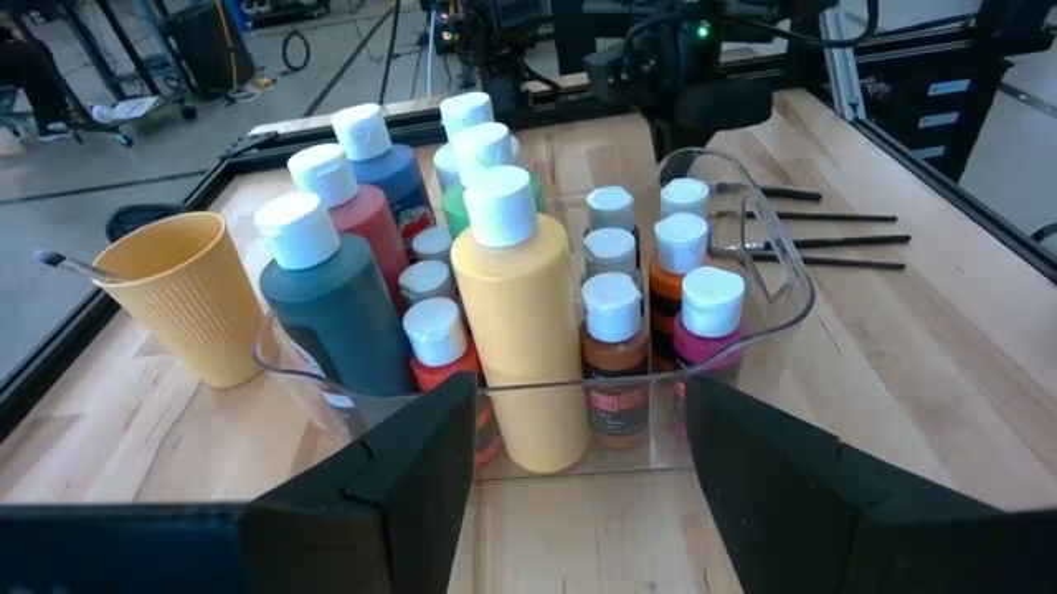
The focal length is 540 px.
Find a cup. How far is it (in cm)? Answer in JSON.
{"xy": [189, 296], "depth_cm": 33.2}
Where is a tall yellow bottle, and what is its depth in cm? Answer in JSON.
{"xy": [512, 261], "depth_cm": 20.6}
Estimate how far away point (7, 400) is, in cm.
38.8
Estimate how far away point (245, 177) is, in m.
0.68
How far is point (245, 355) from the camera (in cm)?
37.8
